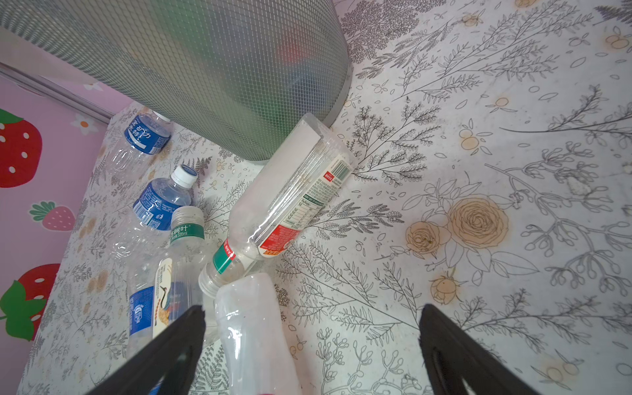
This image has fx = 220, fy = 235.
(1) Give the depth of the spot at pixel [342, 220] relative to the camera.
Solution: 23.1 cm
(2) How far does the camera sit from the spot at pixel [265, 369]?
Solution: 16.4 cm
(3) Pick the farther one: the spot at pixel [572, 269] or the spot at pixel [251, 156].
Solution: the spot at pixel [251, 156]
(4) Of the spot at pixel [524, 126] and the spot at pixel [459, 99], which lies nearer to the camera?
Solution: the spot at pixel [524, 126]
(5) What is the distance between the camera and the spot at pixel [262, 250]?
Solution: 21.1 cm
